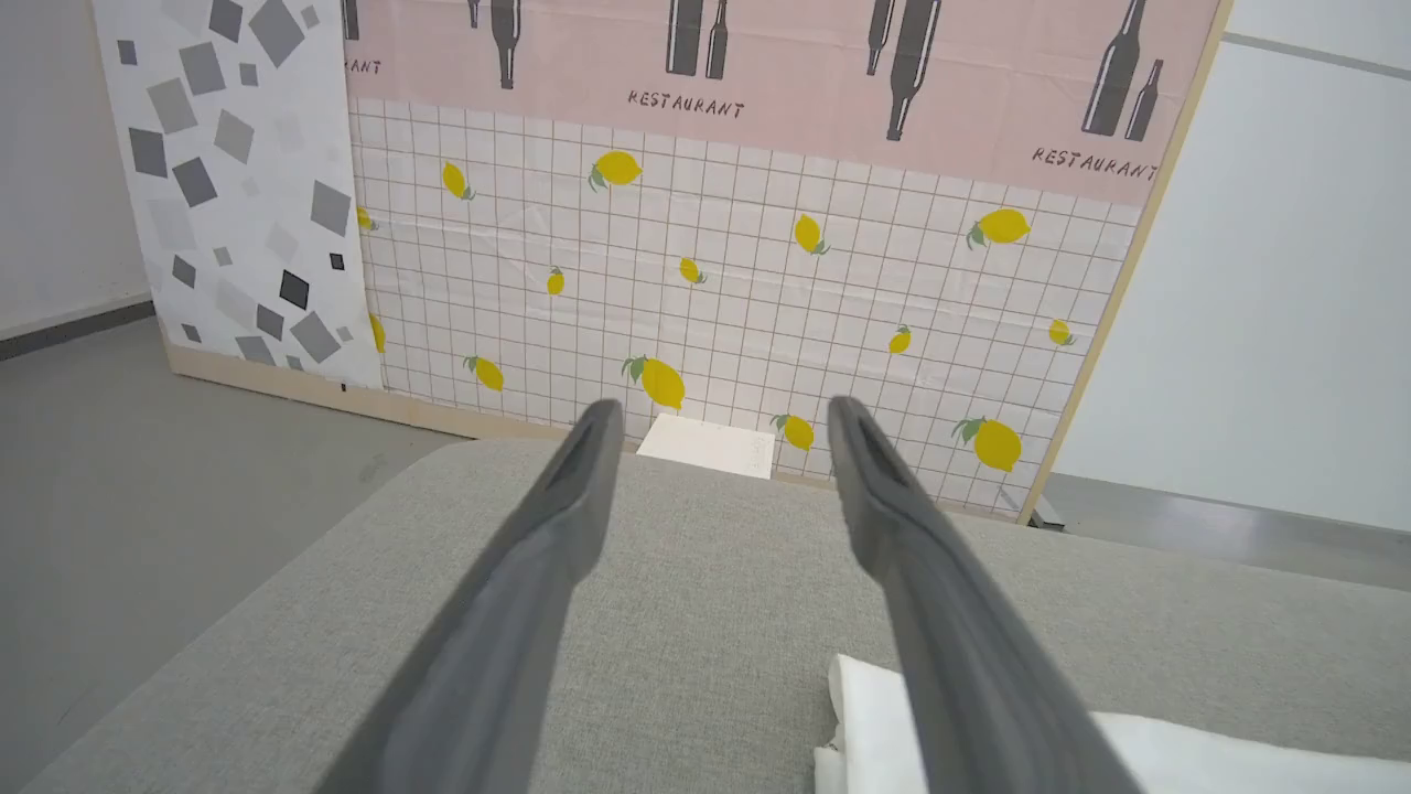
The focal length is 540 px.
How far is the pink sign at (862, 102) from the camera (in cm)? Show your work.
Actual size: about 113.7 cm
Opposite edges: (418, 102), (1183, 102)
Apparent size = 1183 - 418 = 765 px
Depth = focal length * actual size / apparent size = 540 * 113.7 / 765 = 80.3 cm
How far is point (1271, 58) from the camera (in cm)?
80.5
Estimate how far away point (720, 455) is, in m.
0.913
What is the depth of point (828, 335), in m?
0.914
